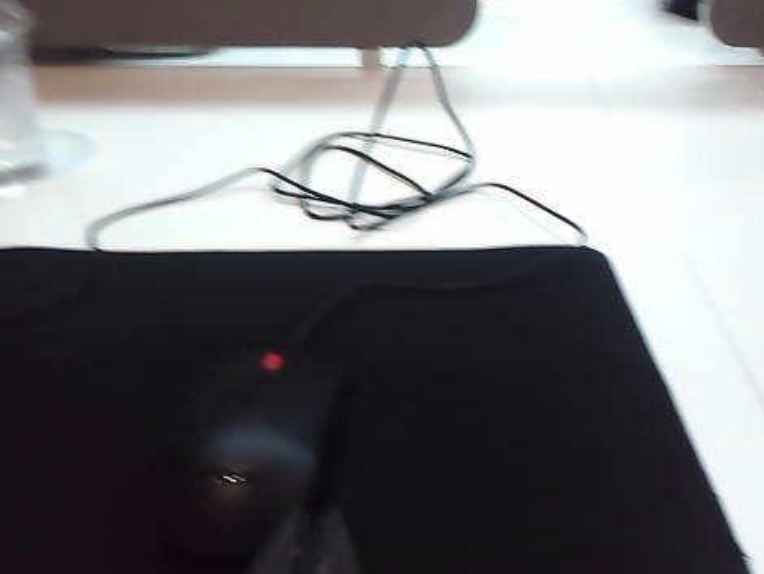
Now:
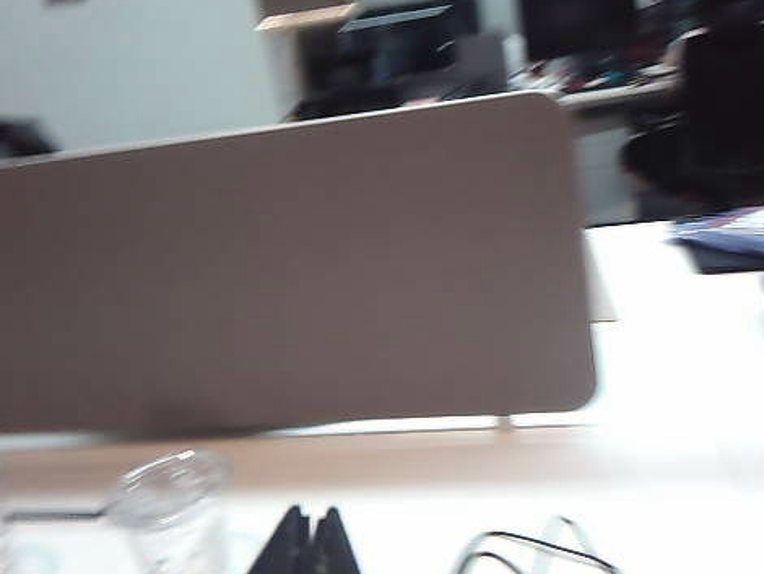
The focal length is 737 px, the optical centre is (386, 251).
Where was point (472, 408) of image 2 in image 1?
[339, 34]
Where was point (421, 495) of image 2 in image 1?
[274, 107]
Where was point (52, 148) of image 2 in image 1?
out of view
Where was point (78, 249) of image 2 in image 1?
out of view
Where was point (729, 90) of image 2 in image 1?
out of view
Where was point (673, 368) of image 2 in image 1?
[553, 31]
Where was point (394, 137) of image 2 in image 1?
out of view
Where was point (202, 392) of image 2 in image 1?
out of view
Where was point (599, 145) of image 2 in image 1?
out of view
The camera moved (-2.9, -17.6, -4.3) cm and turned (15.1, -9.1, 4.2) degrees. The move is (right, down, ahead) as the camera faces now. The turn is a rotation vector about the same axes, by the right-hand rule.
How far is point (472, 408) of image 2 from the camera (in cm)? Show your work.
Match in image 1: (339, 34)
Lens distortion: small
Without the rotation = (339, 34) rotated by (-15.1, 9.1, -4.2) degrees = (448, 234)
Shift in y = 234 - 408 = -174 px
Pixels from centre = 234 - 251 = -17 px
Depth = (focal length * move down - pixels from centre * move ahead) / shift = (737 * (-17.6) - (-17) * (-4.3)) / (-174) = (-12971.2 - 73.1) / (-174) = -13044.3 / (-174) = 75.0 cm
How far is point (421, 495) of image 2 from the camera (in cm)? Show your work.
Match in image 1: (274, 107)
Lens distortion: small
Without the rotation = (274, 107) rotated by (-15.1, 9.1, -4.2) degrees = (390, 308)
Shift in y = 308 - 495 = -187 px
Pixels from centre = 308 - 251 = 57 px
Depth = (focal length * move down - pixels from centre * move ahead) / shift = (737 * (-17.6) - 57 * (-4.3)) / (-187) = (-12971.2 - (-245.1)) / (-187) = -12726.1 / (-187) = 68.1 cm
